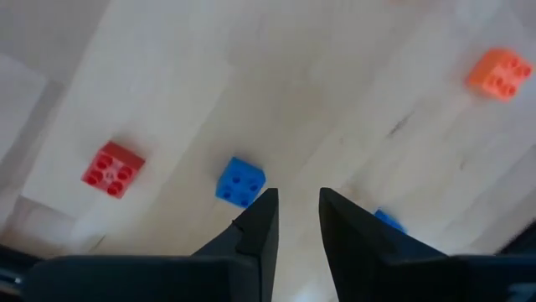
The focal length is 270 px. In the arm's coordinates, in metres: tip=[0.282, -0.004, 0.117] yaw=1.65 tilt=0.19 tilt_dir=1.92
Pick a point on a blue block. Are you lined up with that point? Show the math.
Blue block: pixel (240, 181)
Spot straight below the gripper: (255, 133)
Offset right in the picture ~ -0.015 m
Offset up in the picture ~ -0.038 m
Picture right, in the arm's axes = (cos(yaw), sin(yaw)) = (cos(1.65), sin(1.65)) = (-0.079, 0.997)
Picture up, in the arm's axes = (-sin(yaw), cos(yaw)) = (-0.997, -0.079)
Move = offset right * picture right + offset up * picture up = -0.015 * (-0.079, 0.997) + (-0.038) * (-0.997, -0.079) = (0.039, -0.012) m
Target = tip + move = (0.282, -0.004) + (0.039, -0.012) = (0.321, -0.016) m
Distance to move = sqrt(0.039**2 + (-0.012)**2) = 0.041 m
Lined up (within 0.02 m)? 0.041 >= 0.02, so no
